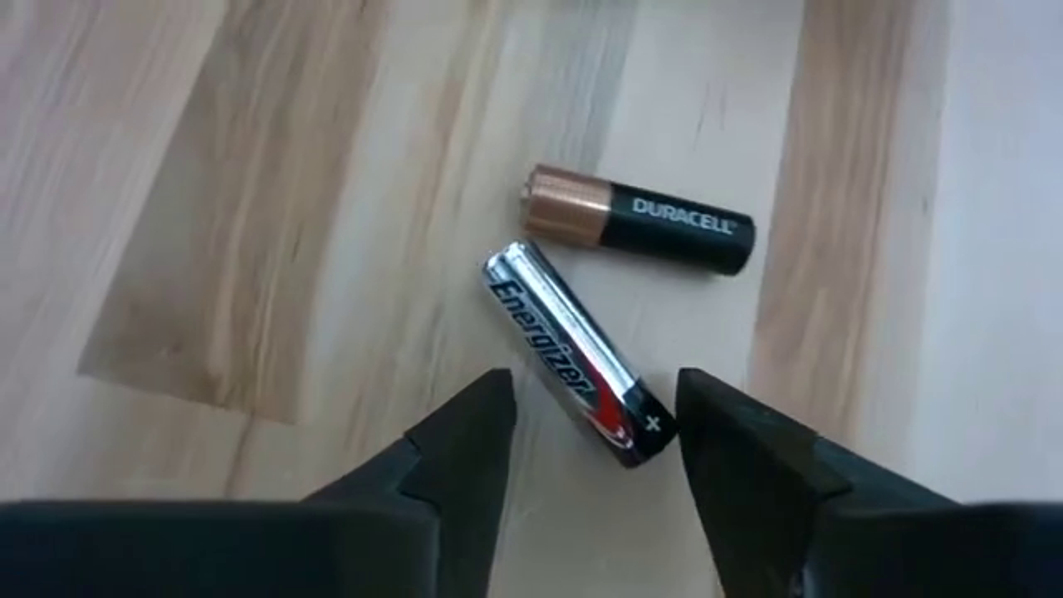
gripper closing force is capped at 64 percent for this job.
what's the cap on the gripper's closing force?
it's capped at 64 percent.
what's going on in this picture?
a dark two-fingered gripper is reaching toward a couple of batteries lying on a wooden surface.
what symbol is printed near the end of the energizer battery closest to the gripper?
there's a small white plus sign on it.
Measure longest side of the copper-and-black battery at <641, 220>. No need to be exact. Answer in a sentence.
That's around 5 centimetres.
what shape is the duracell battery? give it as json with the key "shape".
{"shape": "cylinder"}
